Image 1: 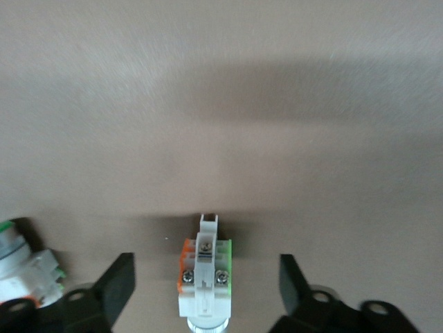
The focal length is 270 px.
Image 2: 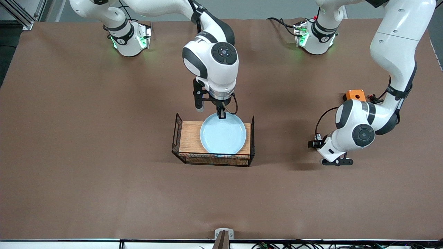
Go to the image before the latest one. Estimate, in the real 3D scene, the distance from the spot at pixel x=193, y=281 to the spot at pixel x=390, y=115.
14.5cm
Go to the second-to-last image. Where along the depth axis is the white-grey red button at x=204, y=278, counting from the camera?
14.6cm
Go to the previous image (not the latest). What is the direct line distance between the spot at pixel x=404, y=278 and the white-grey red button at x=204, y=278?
14.3cm
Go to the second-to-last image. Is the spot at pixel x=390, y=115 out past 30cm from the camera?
no
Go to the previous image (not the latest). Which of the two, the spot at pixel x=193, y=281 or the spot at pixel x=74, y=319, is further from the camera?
the spot at pixel x=193, y=281
